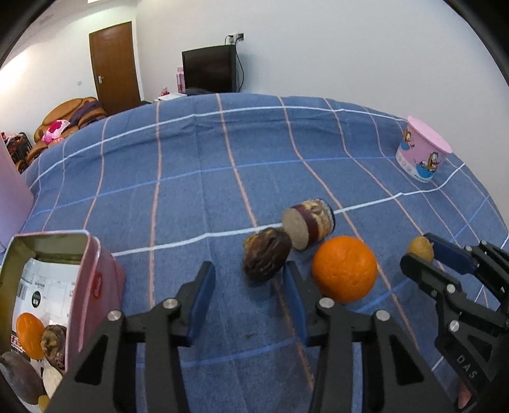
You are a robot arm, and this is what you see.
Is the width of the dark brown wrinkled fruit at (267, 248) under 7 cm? yes
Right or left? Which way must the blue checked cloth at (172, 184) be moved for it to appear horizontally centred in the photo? right
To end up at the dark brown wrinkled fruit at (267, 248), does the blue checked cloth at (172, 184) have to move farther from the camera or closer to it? closer
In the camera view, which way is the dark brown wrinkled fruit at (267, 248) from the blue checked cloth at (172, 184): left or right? right
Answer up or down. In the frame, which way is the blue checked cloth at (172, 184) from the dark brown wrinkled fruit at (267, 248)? up
